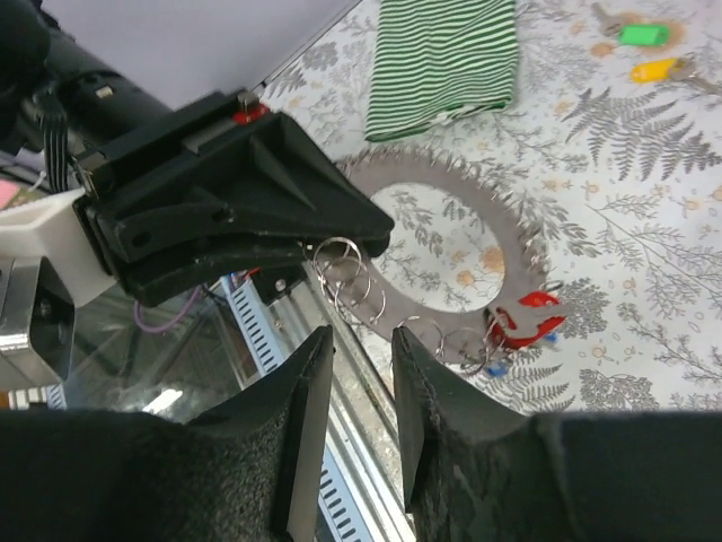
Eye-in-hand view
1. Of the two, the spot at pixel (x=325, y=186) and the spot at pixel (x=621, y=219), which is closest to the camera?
spot at pixel (x=325, y=186)
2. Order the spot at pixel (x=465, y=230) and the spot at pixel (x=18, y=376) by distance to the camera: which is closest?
spot at pixel (x=18, y=376)
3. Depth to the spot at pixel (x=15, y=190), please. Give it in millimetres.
775
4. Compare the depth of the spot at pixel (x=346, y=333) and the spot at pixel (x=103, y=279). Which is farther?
spot at pixel (x=346, y=333)
